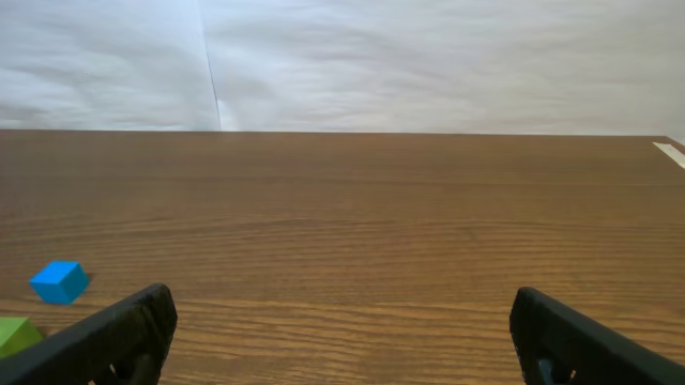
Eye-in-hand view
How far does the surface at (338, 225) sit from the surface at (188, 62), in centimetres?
39.3 centimetres
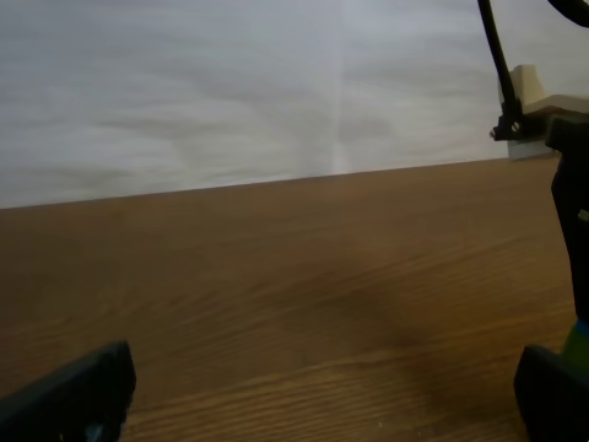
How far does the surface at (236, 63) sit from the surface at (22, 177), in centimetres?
33.3 centimetres
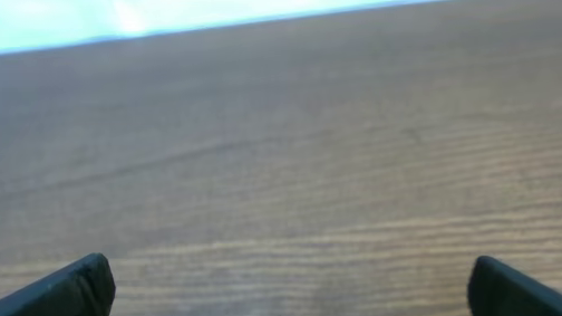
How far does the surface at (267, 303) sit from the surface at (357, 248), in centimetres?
8.8 centimetres
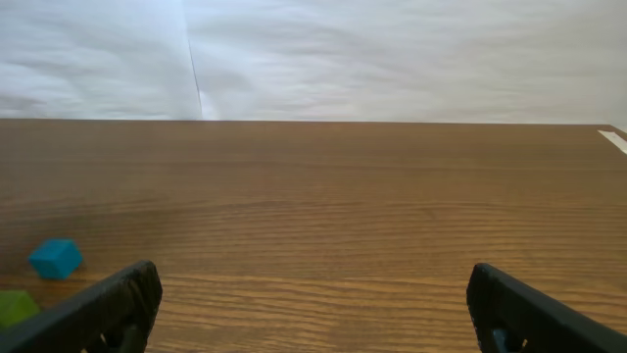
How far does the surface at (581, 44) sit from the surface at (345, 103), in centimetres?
41.0 centimetres
